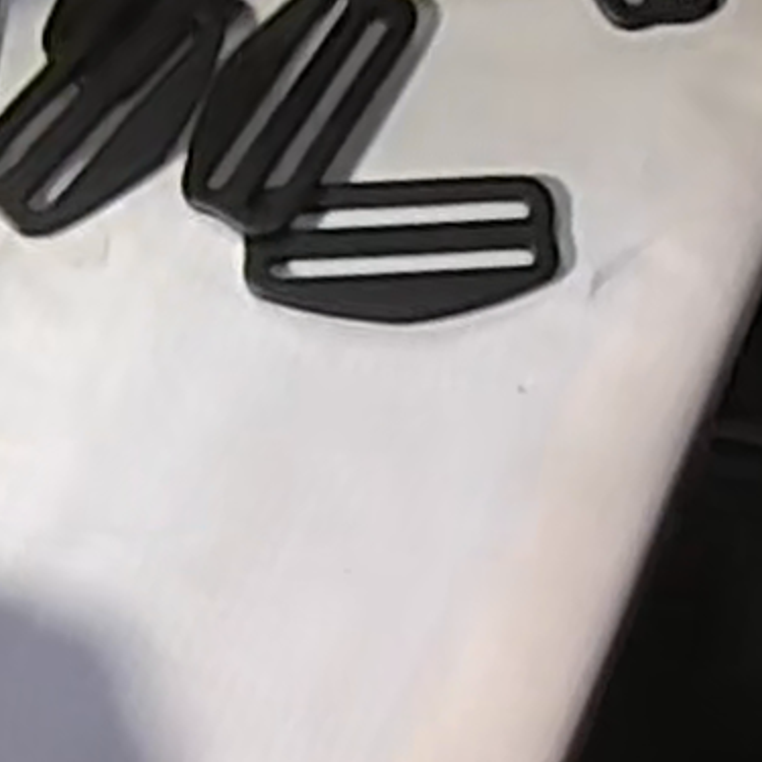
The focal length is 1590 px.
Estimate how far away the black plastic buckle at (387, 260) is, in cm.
30.4
